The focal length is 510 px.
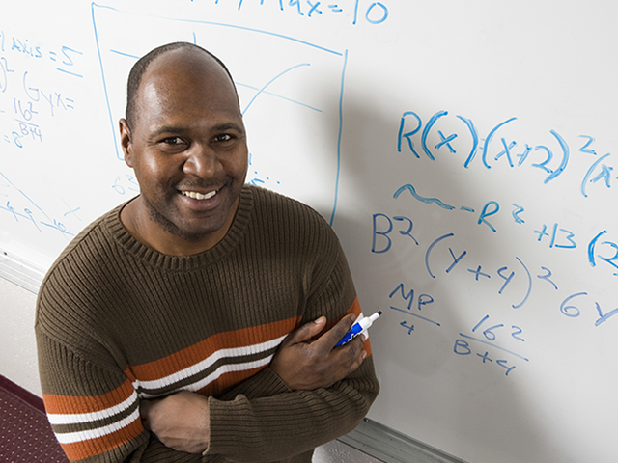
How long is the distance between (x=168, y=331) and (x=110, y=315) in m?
0.10

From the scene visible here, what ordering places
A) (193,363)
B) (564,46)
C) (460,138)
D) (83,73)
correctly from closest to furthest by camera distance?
(564,46)
(460,138)
(193,363)
(83,73)

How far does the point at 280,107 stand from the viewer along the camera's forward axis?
0.91 metres

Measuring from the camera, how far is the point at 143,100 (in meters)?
0.71

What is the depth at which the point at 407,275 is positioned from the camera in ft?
3.16

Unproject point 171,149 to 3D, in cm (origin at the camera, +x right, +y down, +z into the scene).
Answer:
(-19, -12, 72)

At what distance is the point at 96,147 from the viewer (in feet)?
3.89

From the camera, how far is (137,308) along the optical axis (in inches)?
32.8

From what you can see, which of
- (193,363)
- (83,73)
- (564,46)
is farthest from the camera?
(83,73)

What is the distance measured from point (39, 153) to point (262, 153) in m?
0.67

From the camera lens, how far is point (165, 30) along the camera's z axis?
94 cm

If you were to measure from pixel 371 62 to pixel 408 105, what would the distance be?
0.09m

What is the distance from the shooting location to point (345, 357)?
3.07 feet

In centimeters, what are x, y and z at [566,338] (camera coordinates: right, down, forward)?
(43, 18, 86)

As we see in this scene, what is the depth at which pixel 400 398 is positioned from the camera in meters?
1.15

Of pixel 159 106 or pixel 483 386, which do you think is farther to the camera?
pixel 483 386

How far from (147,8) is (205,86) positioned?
354 millimetres

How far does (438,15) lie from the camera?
0.71m

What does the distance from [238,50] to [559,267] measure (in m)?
0.64

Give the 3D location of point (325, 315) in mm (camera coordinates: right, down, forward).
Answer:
(31, 157, 948)

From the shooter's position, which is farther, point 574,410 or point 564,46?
point 574,410

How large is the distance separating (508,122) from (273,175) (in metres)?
0.45

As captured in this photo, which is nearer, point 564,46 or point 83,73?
point 564,46
